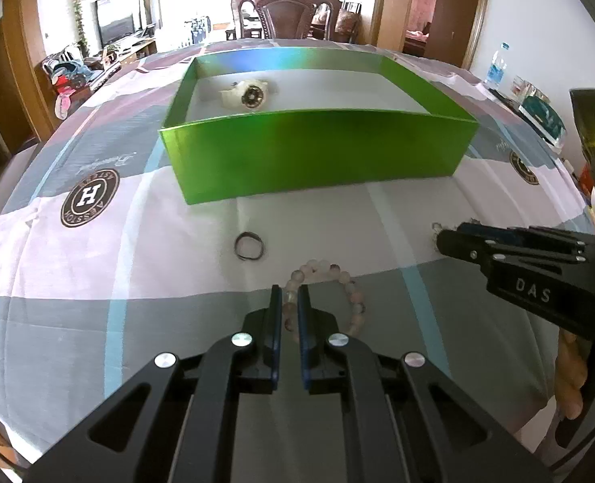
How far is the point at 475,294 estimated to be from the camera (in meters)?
0.158

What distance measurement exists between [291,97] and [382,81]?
14.7 centimetres

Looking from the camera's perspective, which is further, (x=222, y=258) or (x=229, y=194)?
(x=229, y=194)

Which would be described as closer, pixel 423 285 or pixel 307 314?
pixel 307 314

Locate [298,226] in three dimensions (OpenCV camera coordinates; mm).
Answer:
(1, -11, 183)

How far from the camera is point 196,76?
250mm

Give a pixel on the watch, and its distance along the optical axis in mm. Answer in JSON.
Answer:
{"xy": [247, 94], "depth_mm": 249}

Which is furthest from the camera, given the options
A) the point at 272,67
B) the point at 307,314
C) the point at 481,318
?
the point at 272,67

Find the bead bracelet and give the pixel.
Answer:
[354,296]

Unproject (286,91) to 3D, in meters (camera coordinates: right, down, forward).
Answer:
(-0.014, -0.212, 0.306)

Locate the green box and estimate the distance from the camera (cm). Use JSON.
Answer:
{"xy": [320, 155], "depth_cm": 17.4}

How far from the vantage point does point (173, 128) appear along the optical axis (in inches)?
4.97

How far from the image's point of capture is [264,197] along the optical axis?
196mm

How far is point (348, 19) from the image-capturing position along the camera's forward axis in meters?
1.721

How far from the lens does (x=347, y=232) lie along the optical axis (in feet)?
0.598

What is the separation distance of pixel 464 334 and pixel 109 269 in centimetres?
26.8

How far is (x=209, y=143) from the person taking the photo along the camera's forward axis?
0.143 metres

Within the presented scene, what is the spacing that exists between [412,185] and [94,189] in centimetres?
32.6

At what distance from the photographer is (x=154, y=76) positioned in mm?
379

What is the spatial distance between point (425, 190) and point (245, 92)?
0.222 m
